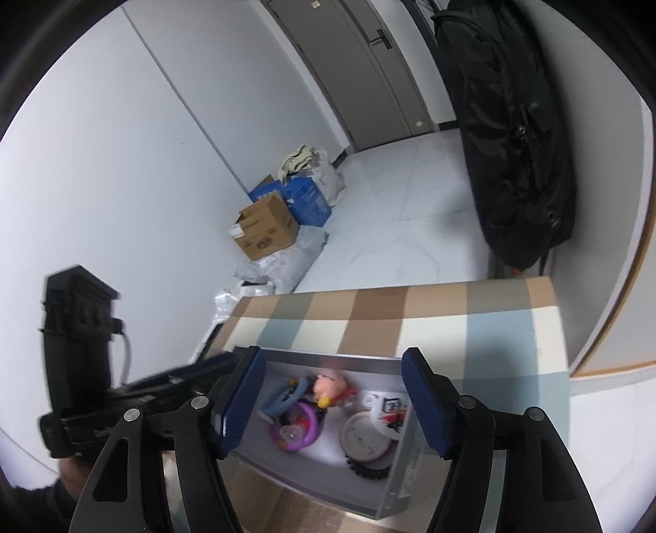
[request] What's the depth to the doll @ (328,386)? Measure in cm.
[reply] ~19.5 cm
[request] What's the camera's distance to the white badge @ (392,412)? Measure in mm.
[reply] ~164 mm
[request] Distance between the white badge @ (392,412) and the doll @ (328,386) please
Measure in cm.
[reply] ~5.7 cm
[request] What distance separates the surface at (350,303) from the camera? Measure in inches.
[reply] ~11.5 in
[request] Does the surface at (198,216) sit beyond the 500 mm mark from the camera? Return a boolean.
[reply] True
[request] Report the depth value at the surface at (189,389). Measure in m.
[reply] ~0.111 m
